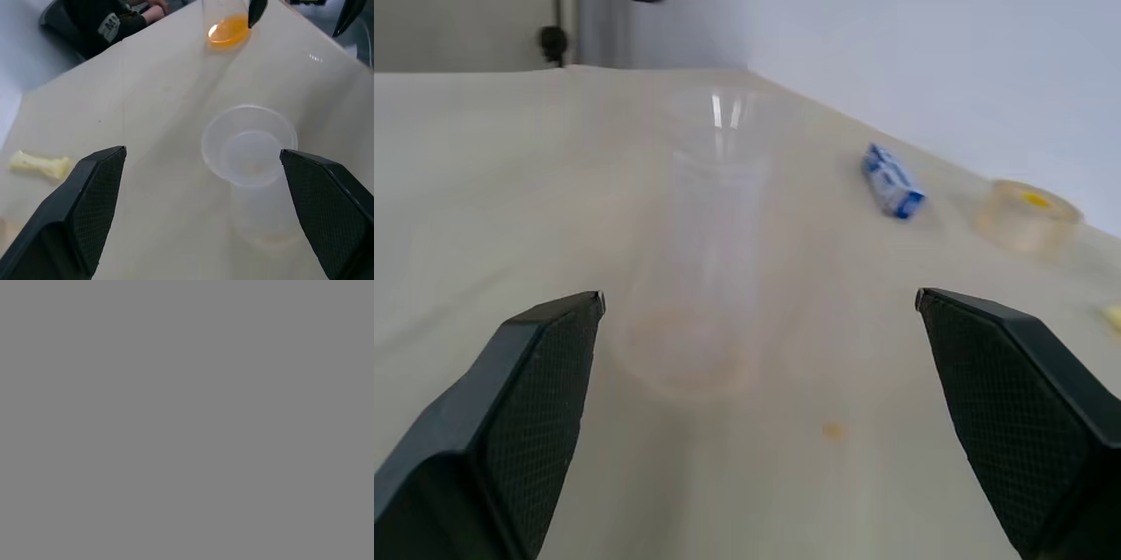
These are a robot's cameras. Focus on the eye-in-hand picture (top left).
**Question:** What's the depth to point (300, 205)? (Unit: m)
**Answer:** Somewhere near 0.086 metres.

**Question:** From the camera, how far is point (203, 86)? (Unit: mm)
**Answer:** Point (203, 86) sits about 449 millimetres away.

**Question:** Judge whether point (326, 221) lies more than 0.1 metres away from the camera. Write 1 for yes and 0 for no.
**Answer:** 0

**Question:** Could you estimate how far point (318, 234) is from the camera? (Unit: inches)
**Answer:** That's 2.9 inches.

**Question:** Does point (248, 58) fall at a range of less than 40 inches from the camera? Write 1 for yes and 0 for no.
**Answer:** 1

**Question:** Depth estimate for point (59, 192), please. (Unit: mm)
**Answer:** Roughly 63 millimetres.

